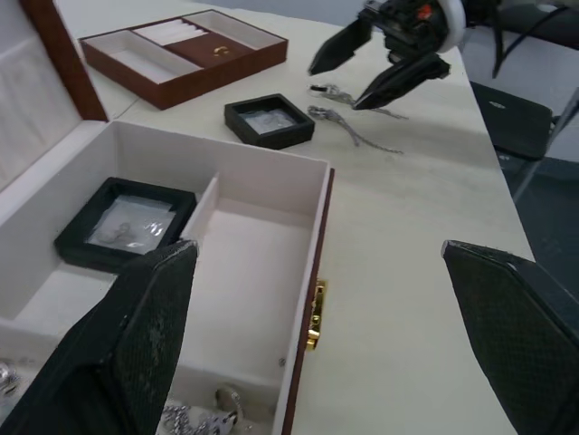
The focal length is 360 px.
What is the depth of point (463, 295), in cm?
8.9
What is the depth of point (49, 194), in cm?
21.2
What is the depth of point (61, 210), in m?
0.223
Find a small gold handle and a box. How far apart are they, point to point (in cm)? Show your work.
Small gold handle: at (320, 290), depth ≈ 18.3 cm
Box: at (169, 67), depth ≈ 43.3 cm
Offset across the image ≈ 26.8 cm
Depth offset = 43.3 - 18.3 = 25.0 cm
Straight-line distance = sqrt(offset across the image^2 + depth offset^2) = sqrt(26.8^2 + 25.0^2) = 36.7 cm
